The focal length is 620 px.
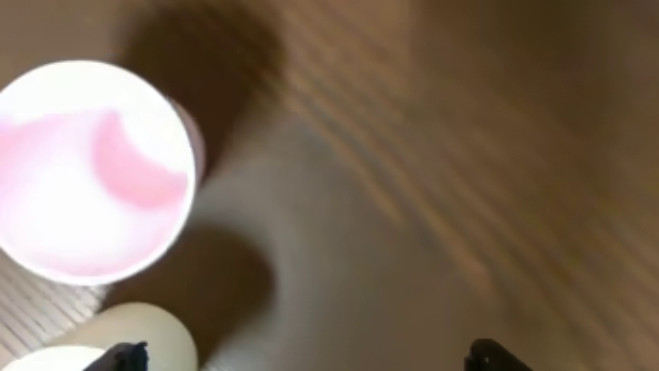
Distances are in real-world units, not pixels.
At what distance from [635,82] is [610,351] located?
131mm

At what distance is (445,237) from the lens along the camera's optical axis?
0.302 metres

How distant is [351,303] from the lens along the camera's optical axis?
0.304 meters

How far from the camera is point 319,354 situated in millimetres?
306

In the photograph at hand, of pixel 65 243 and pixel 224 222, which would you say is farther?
pixel 224 222

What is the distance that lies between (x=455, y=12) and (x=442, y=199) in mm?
89

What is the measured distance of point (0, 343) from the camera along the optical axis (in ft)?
0.983

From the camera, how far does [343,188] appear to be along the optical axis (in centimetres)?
29.8

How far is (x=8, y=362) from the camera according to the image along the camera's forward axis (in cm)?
30.1

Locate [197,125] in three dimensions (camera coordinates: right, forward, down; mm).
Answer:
(-63, 289, -28)

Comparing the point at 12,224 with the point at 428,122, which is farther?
the point at 428,122

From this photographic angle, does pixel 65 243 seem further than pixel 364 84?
No

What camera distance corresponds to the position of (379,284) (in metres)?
0.304

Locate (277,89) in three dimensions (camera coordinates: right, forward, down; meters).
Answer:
(-0.025, 0.291, -0.046)

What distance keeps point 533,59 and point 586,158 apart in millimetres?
54

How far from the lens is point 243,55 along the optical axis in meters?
0.288
